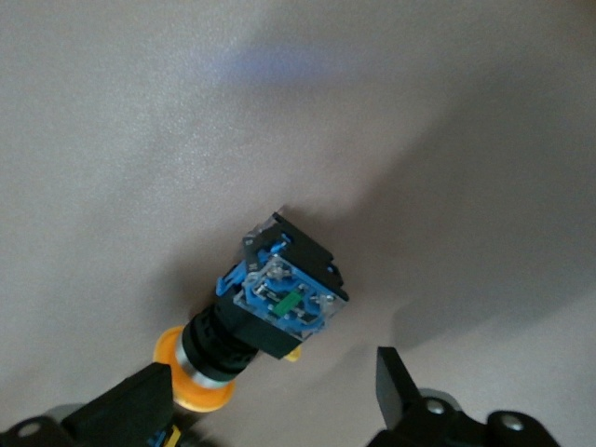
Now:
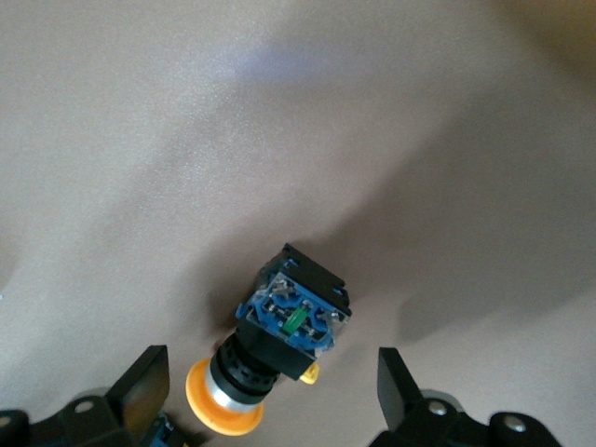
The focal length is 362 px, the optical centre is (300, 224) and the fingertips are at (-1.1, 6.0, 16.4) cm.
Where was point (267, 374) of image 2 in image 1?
[245, 352]
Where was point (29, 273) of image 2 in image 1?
out of view
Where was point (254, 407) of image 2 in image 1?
[226, 384]
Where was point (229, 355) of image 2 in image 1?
[206, 332]
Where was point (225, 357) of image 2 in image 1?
[201, 333]
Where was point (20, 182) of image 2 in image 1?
out of view
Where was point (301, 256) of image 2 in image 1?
[292, 229]
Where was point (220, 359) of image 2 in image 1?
[195, 335]
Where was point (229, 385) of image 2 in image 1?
[201, 360]
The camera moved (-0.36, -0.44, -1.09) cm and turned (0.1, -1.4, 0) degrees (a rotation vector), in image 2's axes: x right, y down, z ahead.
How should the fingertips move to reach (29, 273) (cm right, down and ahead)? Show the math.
Match in image 1: out of view, so can't triangulate
Depth by eye ≈ 17.1 cm
Right of the camera ≈ -13.0 cm
Down from the camera ≈ 2.3 cm
From the fingertips = (right, down, depth) - fingertips = (-13.0, 2.3, 17.1) - (-1.1, 6.0, 16.4) = (-11.9, -3.7, 0.7) cm
Between the fingers? no
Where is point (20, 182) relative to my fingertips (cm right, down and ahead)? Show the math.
Match in image 1: out of view, so can't triangulate
Depth by eye ≈ 15.7 cm
Right of the camera ≈ -12.3 cm
Down from the camera ≈ -1.8 cm
From the fingertips = (right, down, depth) - fingertips = (-12.3, -1.8, 15.7) - (-1.1, 6.0, 16.4) = (-11.2, -7.8, -0.7) cm
Between the fingers? no
